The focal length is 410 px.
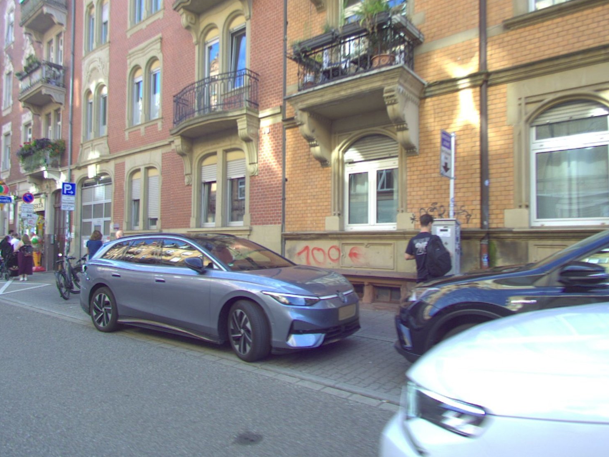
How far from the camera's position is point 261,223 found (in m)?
10.2

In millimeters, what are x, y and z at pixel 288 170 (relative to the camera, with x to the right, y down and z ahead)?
(-388, -1333, 9681)

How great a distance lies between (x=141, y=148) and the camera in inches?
536

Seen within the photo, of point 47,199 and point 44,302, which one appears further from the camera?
point 47,199

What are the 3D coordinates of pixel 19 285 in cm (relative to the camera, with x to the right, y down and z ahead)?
(-954, 186, 1316)

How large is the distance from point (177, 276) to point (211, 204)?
23.4 feet

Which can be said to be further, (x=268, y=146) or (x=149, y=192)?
(x=149, y=192)

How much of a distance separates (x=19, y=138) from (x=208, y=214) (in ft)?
52.1

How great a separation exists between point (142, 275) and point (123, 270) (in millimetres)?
492

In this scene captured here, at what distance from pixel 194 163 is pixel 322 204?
467 centimetres

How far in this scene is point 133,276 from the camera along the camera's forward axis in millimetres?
5904

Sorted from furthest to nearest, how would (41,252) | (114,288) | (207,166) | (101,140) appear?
(41,252) > (101,140) > (207,166) > (114,288)

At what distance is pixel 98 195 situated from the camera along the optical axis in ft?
58.2

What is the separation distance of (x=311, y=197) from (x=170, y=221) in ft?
17.7

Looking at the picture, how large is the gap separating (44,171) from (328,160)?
14.5 m

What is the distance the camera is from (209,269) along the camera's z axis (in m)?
5.21

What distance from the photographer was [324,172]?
9.14 meters

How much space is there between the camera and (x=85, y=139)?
16.6 metres

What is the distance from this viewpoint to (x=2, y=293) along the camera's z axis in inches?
443

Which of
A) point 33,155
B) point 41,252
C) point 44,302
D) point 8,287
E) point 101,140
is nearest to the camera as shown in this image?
point 44,302

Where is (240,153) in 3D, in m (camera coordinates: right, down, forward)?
(-1.73, -1.95, 10.96)

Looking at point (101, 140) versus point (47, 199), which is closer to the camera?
point (101, 140)

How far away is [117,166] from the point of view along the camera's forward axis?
1474 cm
